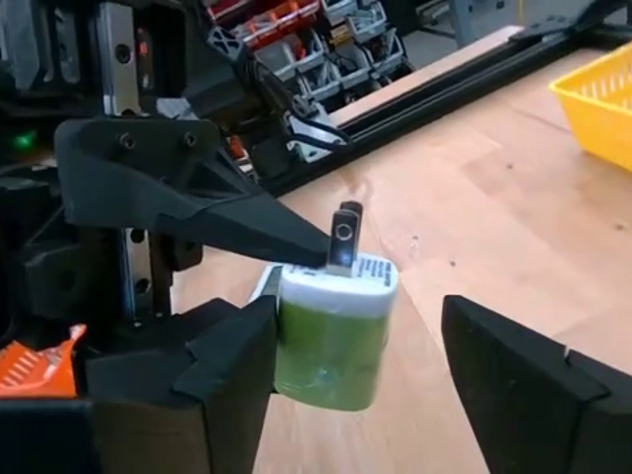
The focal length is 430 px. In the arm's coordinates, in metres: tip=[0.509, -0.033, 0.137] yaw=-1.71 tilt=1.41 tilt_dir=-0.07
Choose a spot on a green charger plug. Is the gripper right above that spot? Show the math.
Green charger plug: pixel (332, 331)
Spot straight below the gripper: (361, 309)
Offset right in the picture ≈ -0.008 m
Offset up in the picture ≈ -0.004 m
Picture right, in the arm's axes = (cos(yaw), sin(yaw)) = (cos(-1.71), sin(-1.71)) = (-0.139, -0.990)
Picture up, in the arm's axes = (-sin(yaw), cos(yaw)) = (0.990, -0.139)
Move = offset right × picture right + offset up × picture up = -0.008 × (-0.139, -0.990) + (-0.004) × (0.990, -0.139) = (-0.003, 0.008) m
Target = tip + move = (0.509, -0.033) + (-0.003, 0.008) = (0.506, -0.025) m
Distance to move = √((-0.003)² + 0.008²) = 0.009 m
Lined up (within 0.02 m)? 0.009 < 0.02, so yes
